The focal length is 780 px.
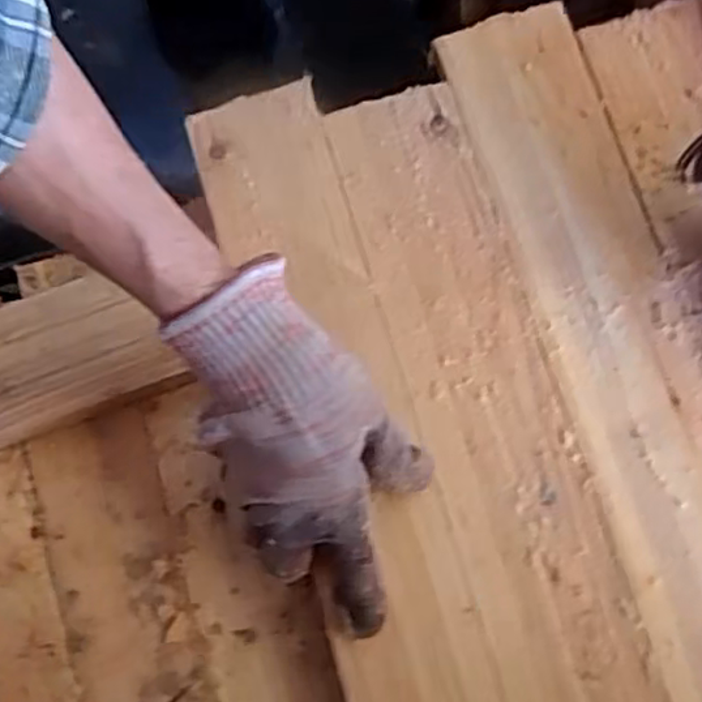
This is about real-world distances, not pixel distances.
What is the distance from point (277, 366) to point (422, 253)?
13.2cm

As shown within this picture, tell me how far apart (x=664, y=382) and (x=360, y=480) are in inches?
6.52

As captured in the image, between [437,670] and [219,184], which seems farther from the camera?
[219,184]

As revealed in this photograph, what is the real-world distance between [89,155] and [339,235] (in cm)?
15.6

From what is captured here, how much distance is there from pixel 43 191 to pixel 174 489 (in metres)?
0.19

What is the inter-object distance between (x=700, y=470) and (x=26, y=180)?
12.68 inches

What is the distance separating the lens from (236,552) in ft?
1.38

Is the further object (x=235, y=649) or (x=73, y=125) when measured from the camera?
(x=235, y=649)

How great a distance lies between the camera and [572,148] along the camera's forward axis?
0.44 m

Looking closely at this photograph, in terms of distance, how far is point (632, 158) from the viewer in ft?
1.44

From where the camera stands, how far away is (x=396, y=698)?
13.91 inches

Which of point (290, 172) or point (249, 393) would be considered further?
point (290, 172)

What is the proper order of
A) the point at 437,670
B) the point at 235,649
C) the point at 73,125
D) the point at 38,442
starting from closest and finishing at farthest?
the point at 73,125 < the point at 437,670 < the point at 235,649 < the point at 38,442

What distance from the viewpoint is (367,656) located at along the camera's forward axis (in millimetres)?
360

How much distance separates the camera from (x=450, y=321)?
16.31 inches

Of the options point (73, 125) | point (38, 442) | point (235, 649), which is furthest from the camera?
point (38, 442)

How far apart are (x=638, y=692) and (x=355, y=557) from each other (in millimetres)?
148

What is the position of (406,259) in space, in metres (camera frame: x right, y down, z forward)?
(0.029, -0.045, 0.428)

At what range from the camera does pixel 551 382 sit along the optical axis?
1.313 ft

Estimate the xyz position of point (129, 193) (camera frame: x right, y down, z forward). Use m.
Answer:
(-0.086, -0.058, 0.319)

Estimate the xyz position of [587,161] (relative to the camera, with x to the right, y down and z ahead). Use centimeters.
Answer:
(12.5, -9.6, 43.8)

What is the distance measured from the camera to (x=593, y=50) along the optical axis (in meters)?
0.46

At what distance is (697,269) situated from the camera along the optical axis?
1.356ft
